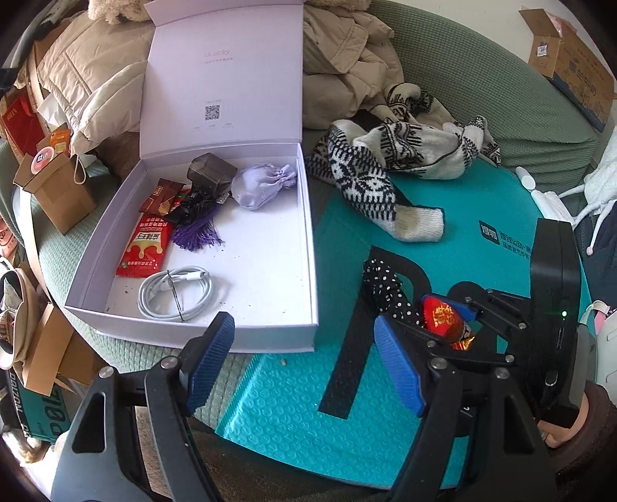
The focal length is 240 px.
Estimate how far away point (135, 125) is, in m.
0.231
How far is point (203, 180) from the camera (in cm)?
23.7
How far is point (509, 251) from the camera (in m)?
0.259
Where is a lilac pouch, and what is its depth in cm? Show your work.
Location: (258, 184)
Edge pixels: (234, 199), (288, 164)
Span in pixels = √((288 − 234)² + (199 − 164)²) = 64 px
Actual span ≈ 7.3 cm
Depth = focal length × actual span / span in pixels = 240 × 7.3 / 64 = 27.4 cm
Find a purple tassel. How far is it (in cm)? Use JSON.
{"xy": [193, 236], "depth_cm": 23.3}
